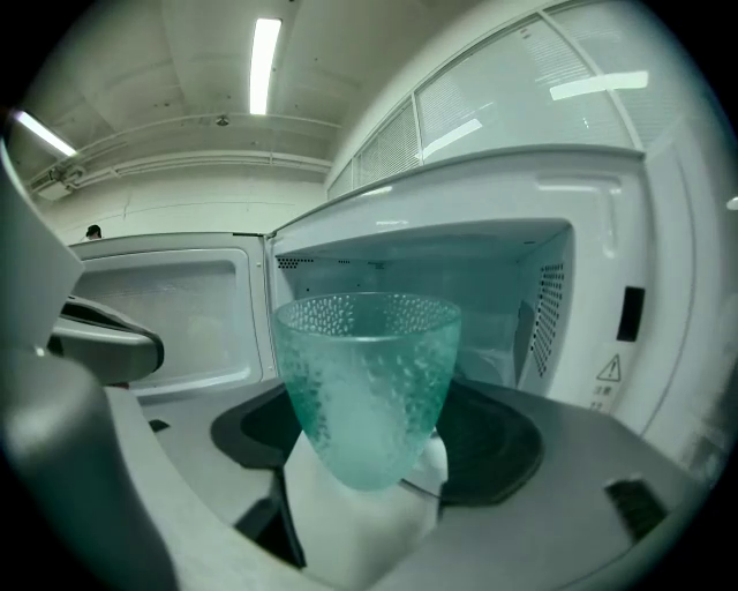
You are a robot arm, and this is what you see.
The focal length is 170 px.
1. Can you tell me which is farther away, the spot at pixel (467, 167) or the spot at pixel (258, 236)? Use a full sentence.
Measured from the camera, the farther of the spot at pixel (467, 167) and the spot at pixel (258, 236) is the spot at pixel (258, 236).
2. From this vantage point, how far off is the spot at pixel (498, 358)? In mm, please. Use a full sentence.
The camera sees the spot at pixel (498, 358) at a depth of 250 millimeters.
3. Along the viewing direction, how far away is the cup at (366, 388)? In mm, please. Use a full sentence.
The depth of the cup at (366, 388) is 47 millimeters.
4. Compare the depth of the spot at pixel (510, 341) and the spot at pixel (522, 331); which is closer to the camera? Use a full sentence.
Looking at the spot at pixel (510, 341) and the spot at pixel (522, 331), the camera sits closer to the spot at pixel (522, 331).
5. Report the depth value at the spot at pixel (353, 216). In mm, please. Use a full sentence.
The spot at pixel (353, 216) has a depth from the camera of 118 millimeters.
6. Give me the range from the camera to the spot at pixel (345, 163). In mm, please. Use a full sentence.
The distance between the camera and the spot at pixel (345, 163) comes out to 1971 millimeters.
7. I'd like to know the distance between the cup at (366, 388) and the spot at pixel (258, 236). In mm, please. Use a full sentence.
The distance from the cup at (366, 388) to the spot at pixel (258, 236) is 241 millimeters.
